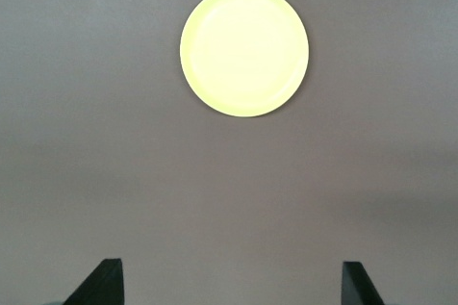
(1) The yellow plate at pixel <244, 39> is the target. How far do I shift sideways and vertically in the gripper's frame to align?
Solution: Move 0.009 metres to the left and 0.154 metres up.
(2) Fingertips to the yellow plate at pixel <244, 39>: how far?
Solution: 0.431 metres in a straight line.
